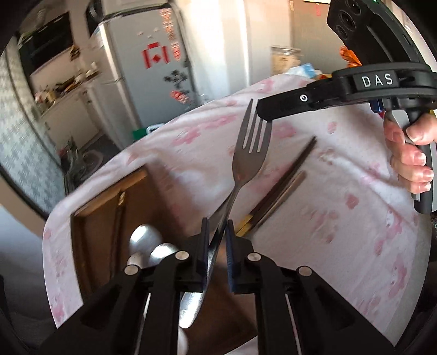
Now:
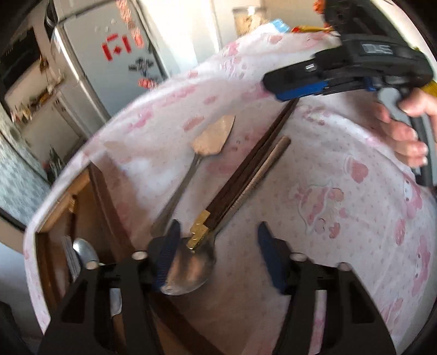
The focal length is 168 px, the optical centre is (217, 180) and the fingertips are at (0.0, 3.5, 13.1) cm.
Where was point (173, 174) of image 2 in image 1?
[221, 187]
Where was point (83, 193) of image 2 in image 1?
[132, 189]
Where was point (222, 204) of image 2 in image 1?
[256, 215]
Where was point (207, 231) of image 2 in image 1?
[246, 231]
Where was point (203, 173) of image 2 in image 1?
[245, 191]
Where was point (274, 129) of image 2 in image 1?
[296, 164]
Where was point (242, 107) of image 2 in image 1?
[274, 142]
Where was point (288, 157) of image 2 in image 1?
[303, 187]
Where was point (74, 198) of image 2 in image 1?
[125, 192]
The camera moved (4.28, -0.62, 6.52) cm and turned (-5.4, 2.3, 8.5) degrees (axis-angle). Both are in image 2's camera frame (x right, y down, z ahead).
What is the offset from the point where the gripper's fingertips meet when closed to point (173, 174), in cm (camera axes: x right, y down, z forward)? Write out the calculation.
In image 1: (221, 187)
Lens distortion: small
Corrected for the turn = (221, 187) rotated by (5.4, -2.3, -8.5) degrees = (214, 171)
Parallax in x = 214 - 173 = 41 px
Pixels from centre = 214 - 217 = -3 px
Depth = (focal length * move right - pixels from centre * move ahead) / parallax = (168 * 4.28 - (-3) * 6.52) / 41 = (719.04 - (-19.56)) / 41 = 738.6 / 41 = 18.0 cm
Right of the camera = (x - centre x) * depth / focal length = (173 - 217) * 18.0 / 168 = -4.7 cm
Down from the camera = (y - centre y) * depth / focal length = (174 - 180) * 18.0 / 168 = -0.6 cm
Offset = (right, down, depth) - fingertips = (-4.7, -0.6, 18.0) - (0.0, 3.5, 13.1) = (-4.7, -4.1, 4.9) cm
Between the fingers? no
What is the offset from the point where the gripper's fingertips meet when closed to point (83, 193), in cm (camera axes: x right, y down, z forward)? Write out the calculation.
In image 1: (132, 189)
Lens distortion: too large to triangulate
Depth by eye: about 17.6 cm
Right of the camera: about -18.4 cm
Down from the camera: about 1.8 cm
Offset = (right, down, depth) - fingertips = (-18.4, 1.8, 17.6) - (0.0, 3.5, 13.1) = (-18.4, -1.7, 4.5) cm
Between the fingers? no
